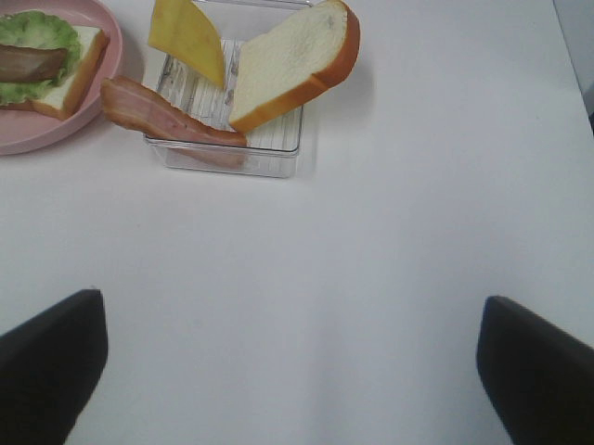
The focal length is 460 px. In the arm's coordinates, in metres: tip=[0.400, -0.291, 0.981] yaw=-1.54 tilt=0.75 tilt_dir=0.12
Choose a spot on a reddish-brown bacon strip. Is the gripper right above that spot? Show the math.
Reddish-brown bacon strip: at (133, 106)
Going straight down, the gripper lands at: (314, 370)
Offset right in the image ≈ -0.142 m
Offset up in the image ≈ 0.199 m
Image right, in the arm's axes = (cos(yaw), sin(yaw)) = (cos(-1.54), sin(-1.54)) = (0.031, -1.000)
Image up, in the arm's axes = (-sin(yaw), cos(yaw)) = (1.000, 0.031)
Move = offset right · image right + offset up · image up = -0.142 · (0.031, -1.000) + 0.199 · (1.000, 0.031) = (0.195, 0.148) m
New position = tip + move = (0.400, -0.291) + (0.195, 0.148) = (0.595, -0.143) m
Distance to move = √(0.195² + 0.148²) = 0.245 m
Lined up (within 0.02 m)? 0.245 ≥ 0.02, so no
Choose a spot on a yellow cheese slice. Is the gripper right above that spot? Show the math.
Yellow cheese slice: at (182, 31)
Going straight down, the gripper lands at: (314, 370)
Offset right in the image ≈ -0.119 m
Offset up in the image ≈ 0.300 m
Image right, in the arm's axes = (cos(yaw), sin(yaw)) = (cos(-1.54), sin(-1.54)) = (0.031, -1.000)
Image up, in the arm's axes = (-sin(yaw), cos(yaw)) = (1.000, 0.031)
Move = offset right · image right + offset up · image up = -0.119 · (0.031, -1.000) + 0.300 · (1.000, 0.031) = (0.296, 0.128) m
New position = tip + move = (0.400, -0.291) + (0.296, 0.128) = (0.696, -0.163) m
Distance to move = √(0.296² + 0.128²) = 0.322 m
Lined up (within 0.02 m)? 0.322 ≥ 0.02, so no
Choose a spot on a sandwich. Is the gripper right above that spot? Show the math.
Sandwich: at (50, 67)
Going straight down, the gripper lands at: (314, 370)
Offset right in the image ≈ -0.237 m
Offset up in the image ≈ 0.262 m
Image right, in the arm's axes = (cos(yaw), sin(yaw)) = (cos(-1.54), sin(-1.54)) = (0.031, -1.000)
Image up, in the arm's axes = (-sin(yaw), cos(yaw)) = (1.000, 0.031)
Move = offset right · image right + offset up · image up = -0.237 · (0.031, -1.000) + 0.262 · (1.000, 0.031) = (0.255, 0.245) m
New position = tip + move = (0.400, -0.291) + (0.255, 0.245) = (0.655, -0.046) m
Distance to move = √(0.255² + 0.245²) = 0.354 m
Lined up (within 0.02 m)? 0.354 ≥ 0.02, so no
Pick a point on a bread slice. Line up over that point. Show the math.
Bread slice: at (290, 64)
Going straight down, the gripper lands at: (314, 370)
Offset right in the image ≈ -0.016 m
Offset up in the image ≈ 0.247 m
Image right, in the arm's axes = (cos(yaw), sin(yaw)) = (cos(-1.54), sin(-1.54)) = (0.031, -1.000)
Image up, in the arm's axes = (-sin(yaw), cos(yaw)) = (1.000, 0.031)
Move = offset right · image right + offset up · image up = -0.016 · (0.031, -1.000) + 0.247 · (1.000, 0.031) = (0.247, 0.024) m
New position = tip + move = (0.400, -0.291) + (0.247, 0.024) = (0.647, -0.267) m
Distance to move = √(0.247² + 0.024²) = 0.248 m
Lined up already (within 0.02 m)? 0.248 ≥ 0.02, so no
